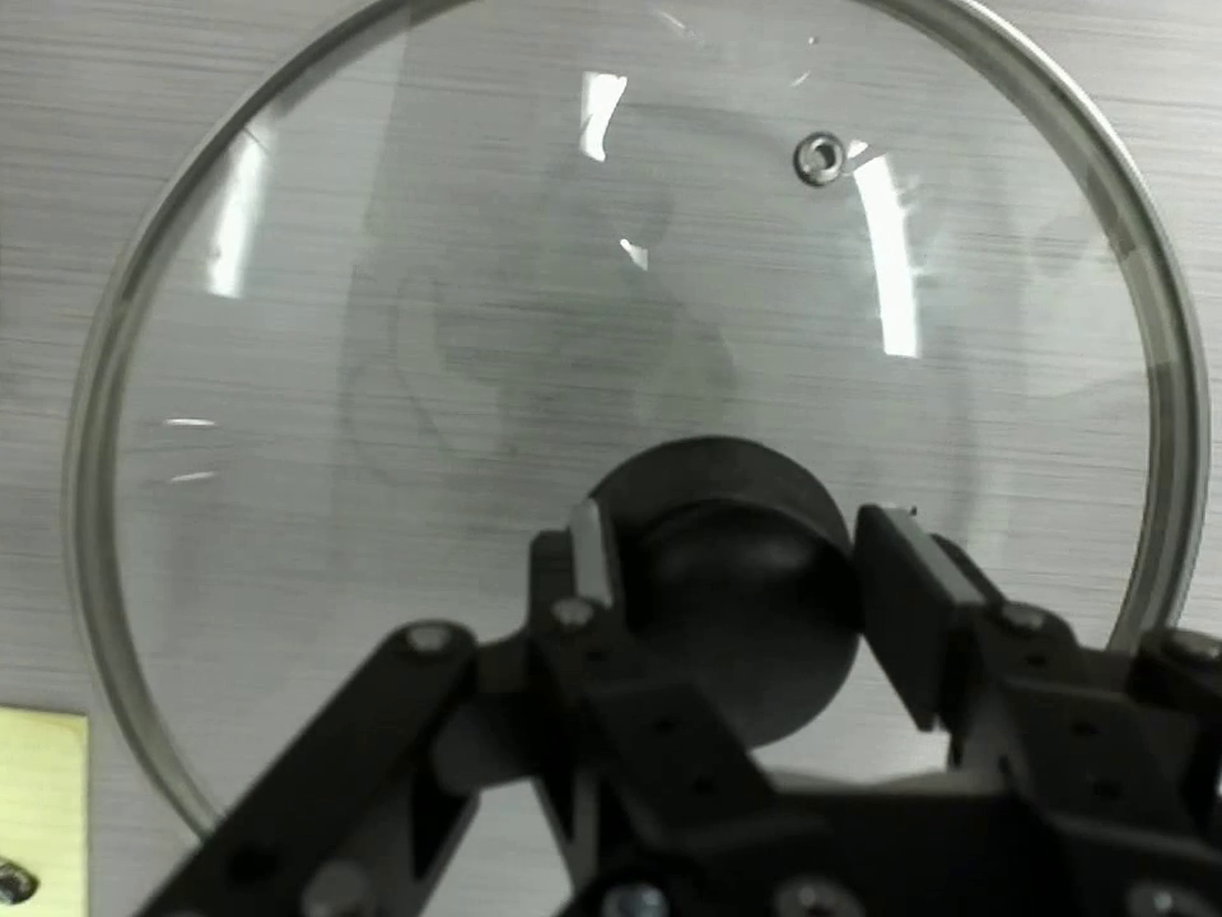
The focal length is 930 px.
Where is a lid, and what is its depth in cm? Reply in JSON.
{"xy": [568, 231], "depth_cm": 26.9}
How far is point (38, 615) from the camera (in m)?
0.32
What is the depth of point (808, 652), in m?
0.15
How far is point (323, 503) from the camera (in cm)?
29.1
